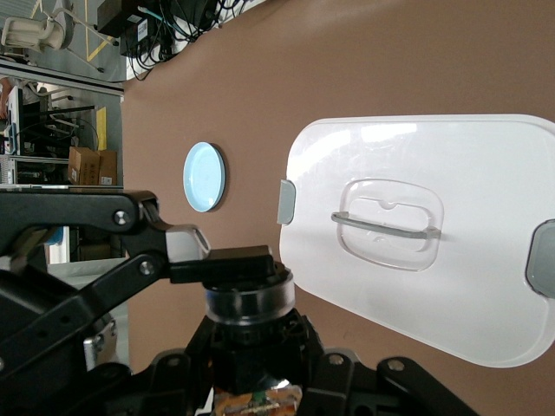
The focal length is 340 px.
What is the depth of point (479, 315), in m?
0.313
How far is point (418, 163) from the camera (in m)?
0.349
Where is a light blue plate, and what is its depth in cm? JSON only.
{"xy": [203, 169], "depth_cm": 87.3}
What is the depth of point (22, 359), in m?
0.098
